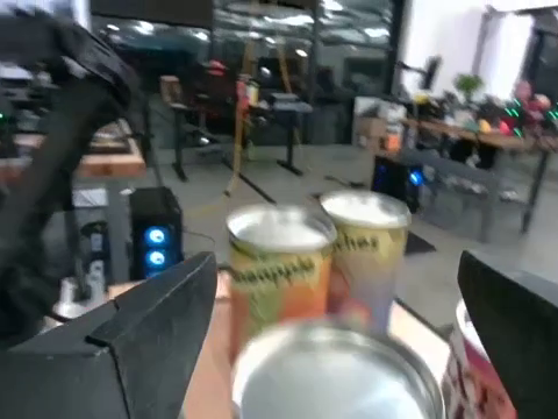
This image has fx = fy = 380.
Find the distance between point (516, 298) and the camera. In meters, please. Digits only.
0.08

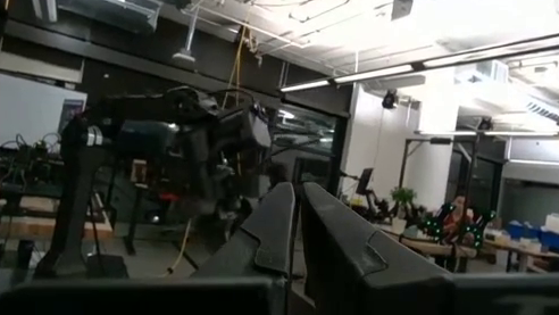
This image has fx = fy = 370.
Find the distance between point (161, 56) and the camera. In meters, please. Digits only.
4.27

